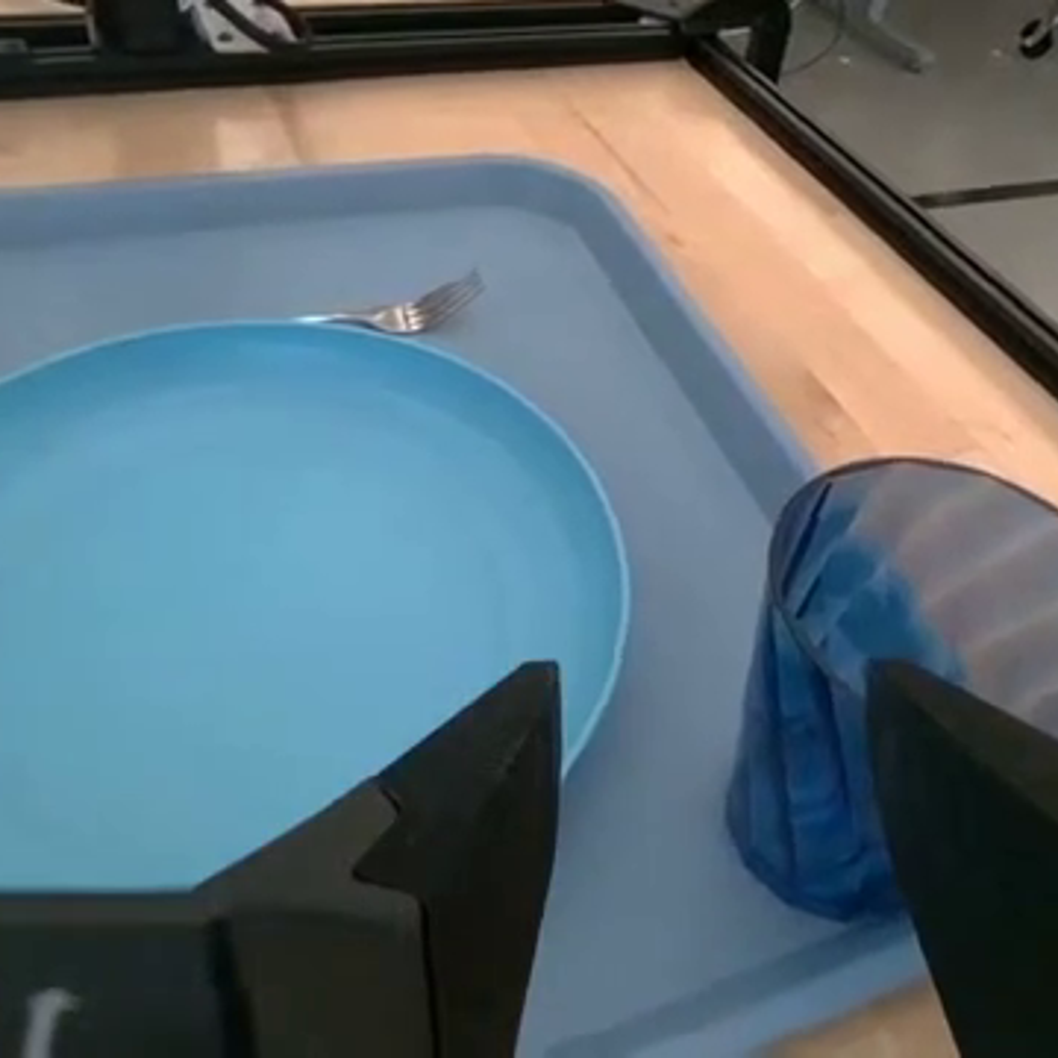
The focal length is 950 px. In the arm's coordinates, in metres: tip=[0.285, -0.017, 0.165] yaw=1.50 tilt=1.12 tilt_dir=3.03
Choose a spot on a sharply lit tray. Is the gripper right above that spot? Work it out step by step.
Sharply lit tray: pixel (116, 251)
Spot straight below the gripper: below the picture
Offset right in the picture ≈ -0.236 m
Offset up in the picture ≈ 0.340 m
Picture right, in the arm's axes = (cos(yaw), sin(yaw)) = (cos(1.50), sin(1.50)) = (0.071, 0.997)
Picture up, in the arm's axes = (-sin(yaw), cos(yaw)) = (-0.997, 0.071)
Move = offset right × picture right + offset up × picture up = -0.236 × (0.071, 0.997) + 0.340 × (-0.997, 0.071) = (-0.356, -0.211) m
Target = tip + move = (0.285, -0.017) + (-0.356, -0.211) = (-0.071, -0.228) m
Length of the move = √((-0.356)² + (-0.211)²) = 0.414 m
Lined up (within 0.02 m)? 0.414 ≥ 0.02, so no
